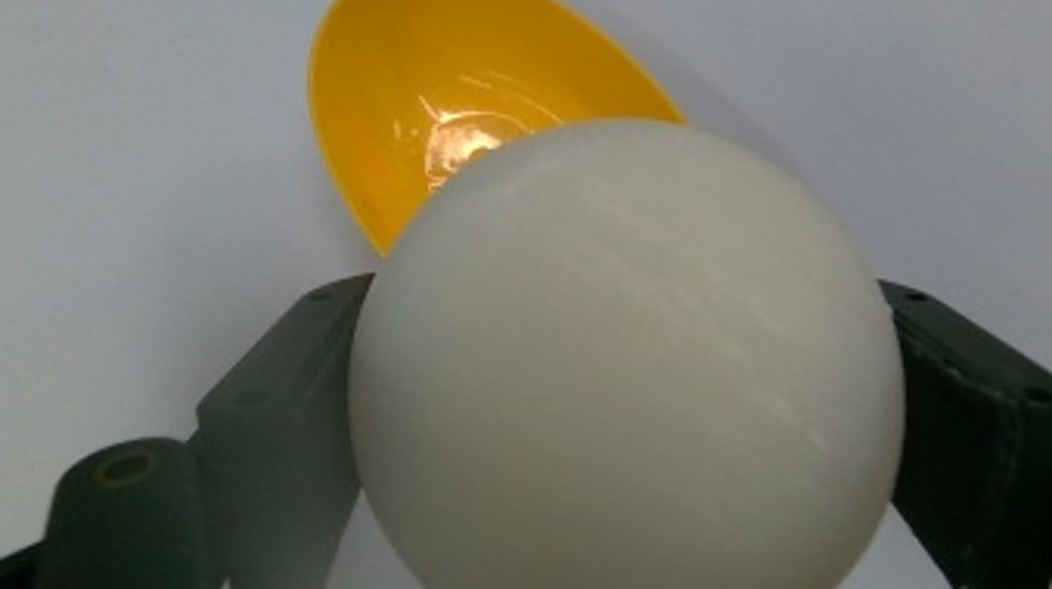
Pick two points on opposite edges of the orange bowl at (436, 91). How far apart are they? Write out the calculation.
Actual size ~ 7.3 cm
Edge pixels: (319, 140), (584, 20)
Size in pixels = sqrt((584 - 319)**2 + (140 - 20)**2) = 291 px
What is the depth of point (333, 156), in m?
0.162
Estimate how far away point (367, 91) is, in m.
0.184
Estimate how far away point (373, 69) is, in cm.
18.4
